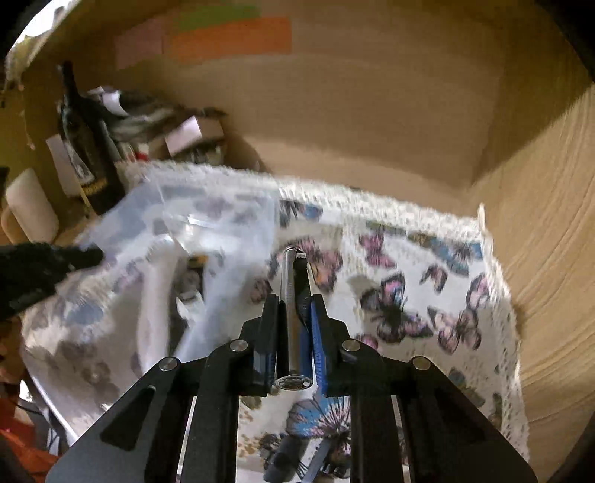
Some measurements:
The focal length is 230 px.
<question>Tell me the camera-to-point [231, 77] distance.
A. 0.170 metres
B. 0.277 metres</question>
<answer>B</answer>
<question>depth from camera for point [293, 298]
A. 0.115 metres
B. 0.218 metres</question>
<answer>A</answer>
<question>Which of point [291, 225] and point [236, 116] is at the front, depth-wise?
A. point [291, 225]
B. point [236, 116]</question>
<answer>A</answer>
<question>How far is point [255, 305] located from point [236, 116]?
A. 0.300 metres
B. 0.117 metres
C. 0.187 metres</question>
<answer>A</answer>
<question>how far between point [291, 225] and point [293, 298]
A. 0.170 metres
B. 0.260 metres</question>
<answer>A</answer>
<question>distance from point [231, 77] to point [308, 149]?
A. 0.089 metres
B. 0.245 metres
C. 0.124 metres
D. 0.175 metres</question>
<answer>D</answer>
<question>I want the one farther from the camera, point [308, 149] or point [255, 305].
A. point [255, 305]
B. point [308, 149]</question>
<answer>B</answer>
